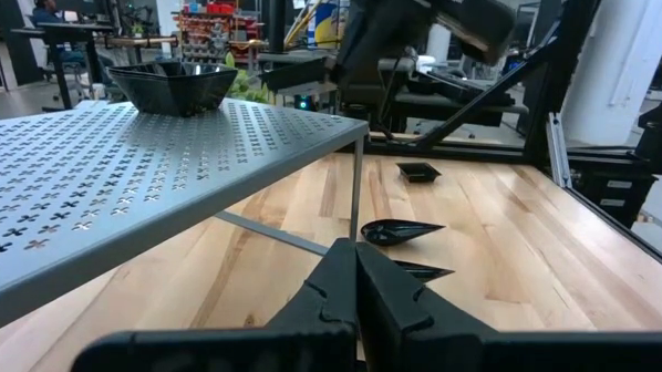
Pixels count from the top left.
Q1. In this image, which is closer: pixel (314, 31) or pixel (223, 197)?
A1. Pixel (223, 197).

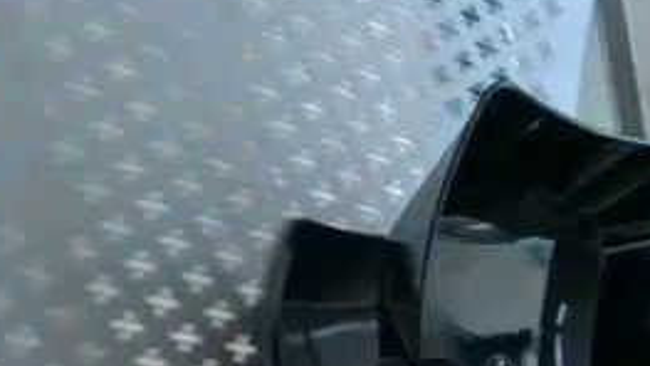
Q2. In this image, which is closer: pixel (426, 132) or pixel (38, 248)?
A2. Pixel (38, 248).

